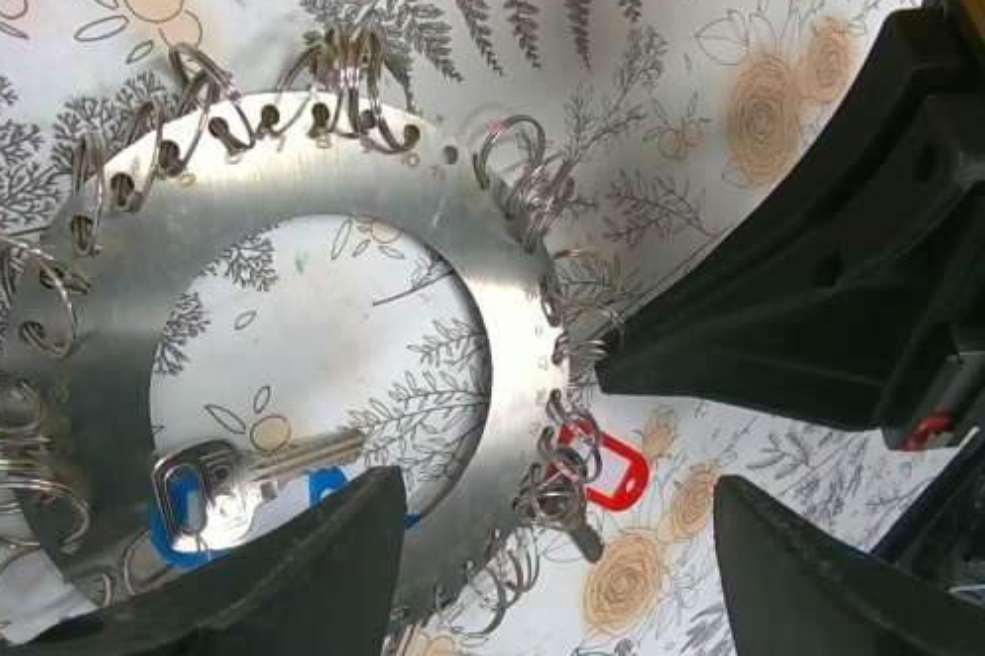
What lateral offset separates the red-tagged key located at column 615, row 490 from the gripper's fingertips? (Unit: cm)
1.9 cm right
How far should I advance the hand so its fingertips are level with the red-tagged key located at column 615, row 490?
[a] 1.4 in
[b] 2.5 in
[b]
